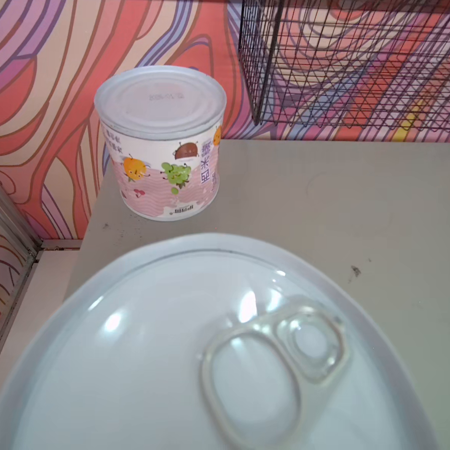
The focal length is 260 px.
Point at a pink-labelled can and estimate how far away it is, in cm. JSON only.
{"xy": [160, 106], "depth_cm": 14.6}
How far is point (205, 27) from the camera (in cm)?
32.8
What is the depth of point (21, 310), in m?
0.49
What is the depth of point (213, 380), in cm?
7.5
